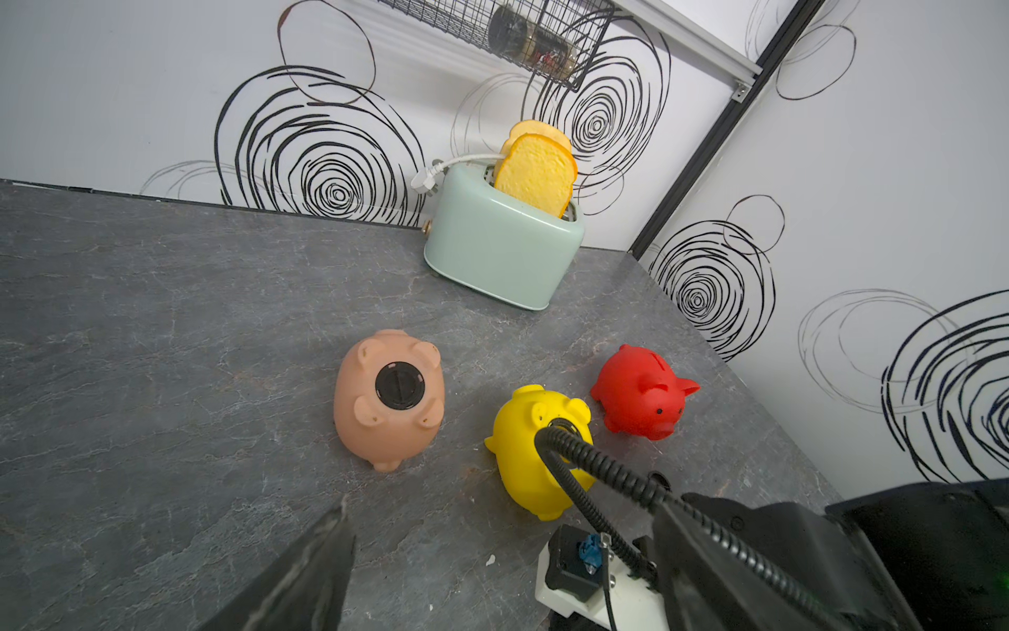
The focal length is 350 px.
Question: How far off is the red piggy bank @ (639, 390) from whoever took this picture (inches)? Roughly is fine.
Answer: 18

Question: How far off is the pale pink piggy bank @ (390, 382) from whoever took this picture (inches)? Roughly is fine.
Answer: 13

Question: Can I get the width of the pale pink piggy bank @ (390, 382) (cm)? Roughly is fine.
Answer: 10

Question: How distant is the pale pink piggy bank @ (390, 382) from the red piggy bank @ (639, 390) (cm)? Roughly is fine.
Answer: 31

